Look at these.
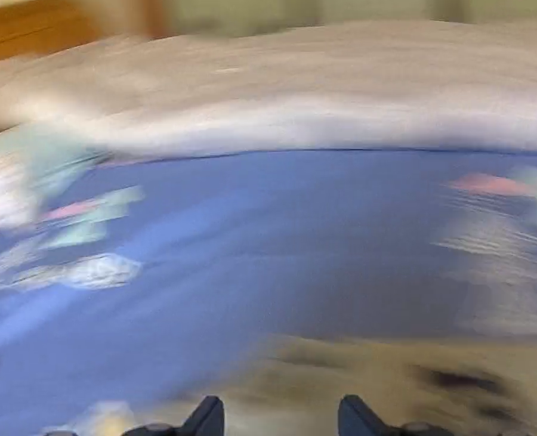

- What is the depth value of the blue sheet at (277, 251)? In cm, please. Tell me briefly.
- I'd say 44.4 cm.
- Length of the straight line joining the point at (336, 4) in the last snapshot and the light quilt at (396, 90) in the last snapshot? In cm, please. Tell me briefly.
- About 137.7 cm.
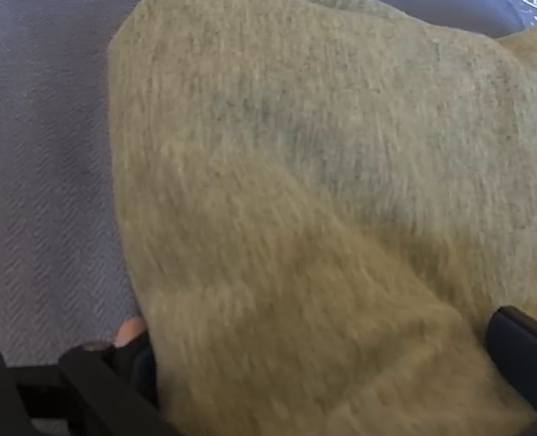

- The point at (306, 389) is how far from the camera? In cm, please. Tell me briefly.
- It's roughly 10.9 cm from the lens.
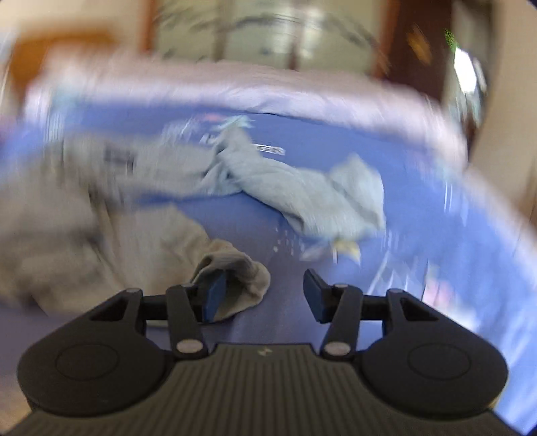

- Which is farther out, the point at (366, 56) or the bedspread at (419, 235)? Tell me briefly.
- The point at (366, 56) is farther.
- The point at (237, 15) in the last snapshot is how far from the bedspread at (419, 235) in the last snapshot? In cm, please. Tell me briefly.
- I get 215.0 cm.
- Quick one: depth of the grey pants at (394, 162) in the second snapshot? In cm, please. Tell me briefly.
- I'd say 14.0 cm.
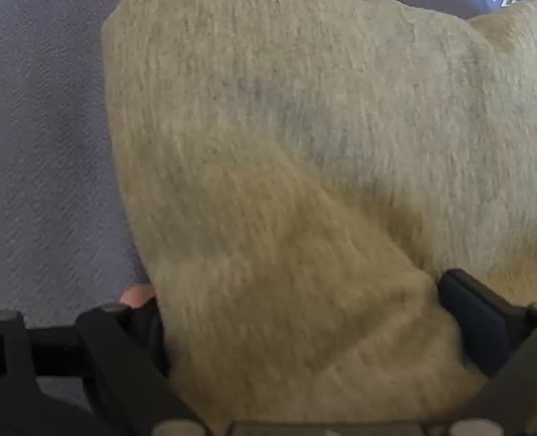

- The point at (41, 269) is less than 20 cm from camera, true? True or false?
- True.
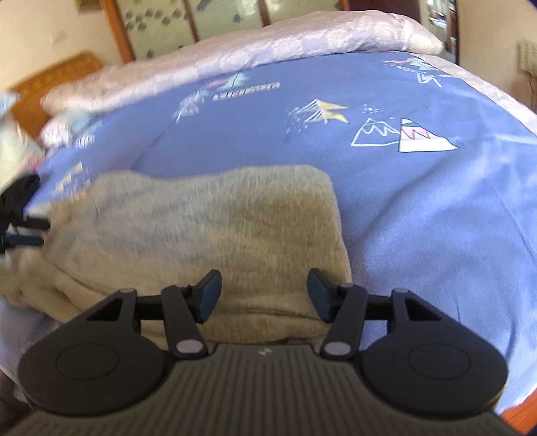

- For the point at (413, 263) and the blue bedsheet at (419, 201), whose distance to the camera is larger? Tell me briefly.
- The blue bedsheet at (419, 201) is further away.
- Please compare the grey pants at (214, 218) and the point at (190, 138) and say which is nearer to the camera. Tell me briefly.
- The grey pants at (214, 218) is closer to the camera.
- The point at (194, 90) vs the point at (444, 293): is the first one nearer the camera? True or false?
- False.
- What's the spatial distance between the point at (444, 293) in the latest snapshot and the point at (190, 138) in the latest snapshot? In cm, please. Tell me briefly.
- It comes to 42.7 cm.
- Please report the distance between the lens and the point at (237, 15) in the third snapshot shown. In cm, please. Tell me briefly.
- That's 158.3 cm.
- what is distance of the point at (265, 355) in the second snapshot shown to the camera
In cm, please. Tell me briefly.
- Estimated at 11.3 cm.
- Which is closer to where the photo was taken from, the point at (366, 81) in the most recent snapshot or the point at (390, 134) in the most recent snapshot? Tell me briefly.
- The point at (390, 134) in the most recent snapshot is the nearer one.
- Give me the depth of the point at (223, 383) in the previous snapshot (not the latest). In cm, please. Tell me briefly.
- Close to 11.3 cm.
